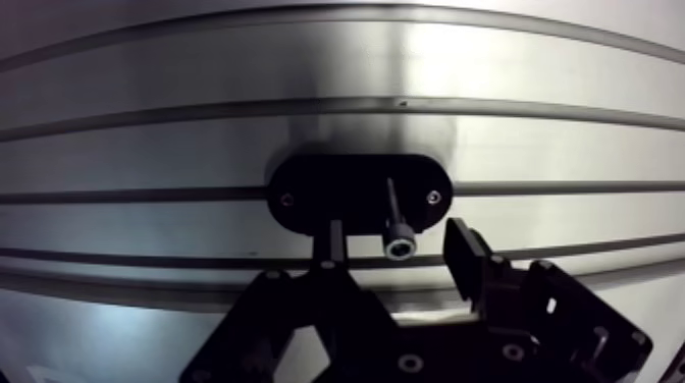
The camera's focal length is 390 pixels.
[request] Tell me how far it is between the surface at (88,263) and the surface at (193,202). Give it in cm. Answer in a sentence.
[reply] The surface at (88,263) and the surface at (193,202) sit about 11.1 centimeters from each other.
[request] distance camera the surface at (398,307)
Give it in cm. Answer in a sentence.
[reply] The camera sees the surface at (398,307) at a depth of 25.4 centimeters.
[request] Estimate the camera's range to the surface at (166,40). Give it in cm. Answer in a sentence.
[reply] The camera sees the surface at (166,40) at a depth of 18.8 centimeters.
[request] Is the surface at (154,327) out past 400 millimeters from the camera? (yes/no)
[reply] no
